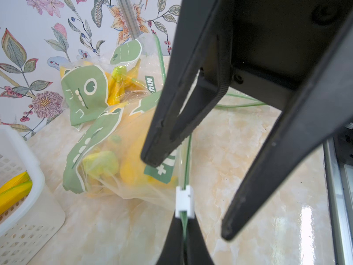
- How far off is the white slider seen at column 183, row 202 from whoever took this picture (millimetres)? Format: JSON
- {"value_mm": 89}
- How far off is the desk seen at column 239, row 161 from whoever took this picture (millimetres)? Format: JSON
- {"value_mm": 273}
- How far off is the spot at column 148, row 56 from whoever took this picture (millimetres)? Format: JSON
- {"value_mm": 430}
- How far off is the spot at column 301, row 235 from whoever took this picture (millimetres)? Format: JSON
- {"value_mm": 191}
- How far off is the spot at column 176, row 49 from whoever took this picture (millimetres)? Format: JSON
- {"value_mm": 56}
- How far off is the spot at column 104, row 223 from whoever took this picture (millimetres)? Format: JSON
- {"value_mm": 262}
